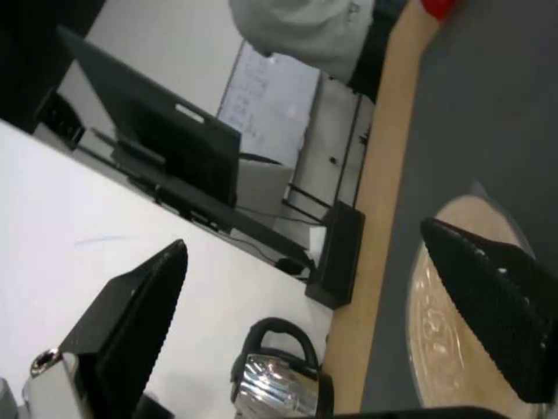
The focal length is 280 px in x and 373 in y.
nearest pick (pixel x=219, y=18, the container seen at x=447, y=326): The container seen at x=447, y=326
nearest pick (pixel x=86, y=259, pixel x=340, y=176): Pixel x=86, y=259
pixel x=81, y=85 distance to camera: 3.34 meters
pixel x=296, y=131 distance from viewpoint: 3.34 meters
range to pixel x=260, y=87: 3.34 meters
